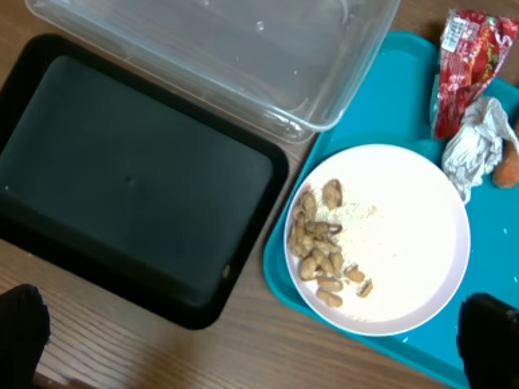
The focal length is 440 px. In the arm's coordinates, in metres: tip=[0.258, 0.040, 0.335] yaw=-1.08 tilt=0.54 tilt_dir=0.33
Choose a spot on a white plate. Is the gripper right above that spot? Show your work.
White plate: pixel (400, 203)
Where the gripper would land: (219, 214)
Gap right in the picture ≈ 0.183 m
Gap up in the picture ≈ 0.012 m
Picture right, in the arm's axes = (cos(yaw), sin(yaw)) = (cos(-1.08), sin(-1.08)) = (0.471, -0.882)
Picture up, in the arm's axes = (-sin(yaw), cos(yaw)) = (0.882, 0.471)
Move = gap right · picture right + gap up · picture up = 0.183 · (0.471, -0.882) + 0.012 · (0.882, 0.471) = (0.097, -0.156) m
Goal = tip + move = (0.258, 0.040) + (0.097, -0.156) = (0.355, -0.116) m
Distance to move = √(0.097² + (-0.156)²) = 0.184 m
Lined up (within 0.02 m)? 0.184 ≥ 0.02, so no
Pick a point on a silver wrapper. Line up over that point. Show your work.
Silver wrapper: pixel (478, 145)
Where the gripper would land: (219, 214)
Gap right in the picture ≈ 0.249 m
Gap up in the picture ≈ 0.071 m
Picture right, in the arm's axes = (cos(yaw), sin(yaw)) = (cos(-1.08), sin(-1.08)) = (0.471, -0.882)
Picture up, in the arm's axes = (-sin(yaw), cos(yaw)) = (0.882, 0.471)
Move = gap right · picture right + gap up · picture up = 0.249 · (0.471, -0.882) + 0.071 · (0.882, 0.471) = (0.180, -0.186) m
Goal = tip + move = (0.258, 0.040) + (0.180, -0.186) = (0.438, -0.146) m
Distance to move = √(0.180² + (-0.186)²) = 0.259 m
Lined up already (within 0.02 m)? 0.259 ≥ 0.02, so no
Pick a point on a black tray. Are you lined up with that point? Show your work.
Black tray: pixel (121, 182)
Where the gripper would land: (219, 214)
Gap right in the picture ≈ -0.098 m
Gap up in the picture ≈ 0.032 m
Picture right, in the arm's axes = (cos(yaw), sin(yaw)) = (cos(-1.08), sin(-1.08)) = (0.471, -0.882)
Picture up, in the arm's axes = (-sin(yaw), cos(yaw)) = (0.882, 0.471)
Move = gap right · picture right + gap up · picture up = -0.098 · (0.471, -0.882) + 0.032 · (0.882, 0.471) = (-0.018, 0.102) m
Goal = tip + move = (0.258, 0.040) + (-0.018, 0.102) = (0.240, 0.142) m
Distance to move = √((-0.018)² + 0.102²) = 0.104 m
Lined up (within 0.02 m)? 0.104 ≥ 0.02, so no
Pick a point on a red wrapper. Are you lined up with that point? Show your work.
Red wrapper: pixel (471, 62)
Where the gripper would land: (219, 214)
Gap right in the picture ≈ 0.244 m
Gap up in the picture ≈ 0.153 m
Picture right, in the arm's axes = (cos(yaw), sin(yaw)) = (cos(-1.08), sin(-1.08)) = (0.471, -0.882)
Picture up, in the arm's axes = (-sin(yaw), cos(yaw)) = (0.882, 0.471)
Move = gap right · picture right + gap up · picture up = 0.244 · (0.471, -0.882) + 0.153 · (0.882, 0.471) = (0.250, -0.143) m
Goal = tip + move = (0.258, 0.040) + (0.250, -0.143) = (0.508, -0.103) m
Distance to move = √(0.250² + (-0.143)²) = 0.288 m
Lined up (within 0.02 m)? 0.288 ≥ 0.02, so no
